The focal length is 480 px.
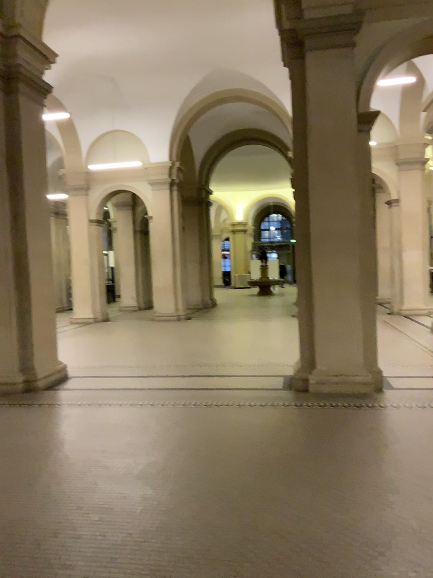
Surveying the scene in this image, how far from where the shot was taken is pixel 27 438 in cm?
436

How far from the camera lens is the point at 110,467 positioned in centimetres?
365

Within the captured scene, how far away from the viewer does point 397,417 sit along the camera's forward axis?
4609 millimetres

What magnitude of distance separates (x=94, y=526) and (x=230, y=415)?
218cm

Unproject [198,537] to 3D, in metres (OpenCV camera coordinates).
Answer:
(-0.09, 1.41, 2.67)

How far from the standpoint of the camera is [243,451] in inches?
153

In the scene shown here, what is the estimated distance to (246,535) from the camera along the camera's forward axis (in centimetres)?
267

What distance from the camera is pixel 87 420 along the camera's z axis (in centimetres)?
477

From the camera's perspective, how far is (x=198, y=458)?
3.76 m

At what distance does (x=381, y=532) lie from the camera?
104 inches

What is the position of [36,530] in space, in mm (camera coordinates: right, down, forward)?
(-1046, 1443, 2801)

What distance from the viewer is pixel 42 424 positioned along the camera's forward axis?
4.70m

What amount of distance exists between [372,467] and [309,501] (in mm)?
740

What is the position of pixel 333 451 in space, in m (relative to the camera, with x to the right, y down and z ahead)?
(0.94, 1.34, 3.83)
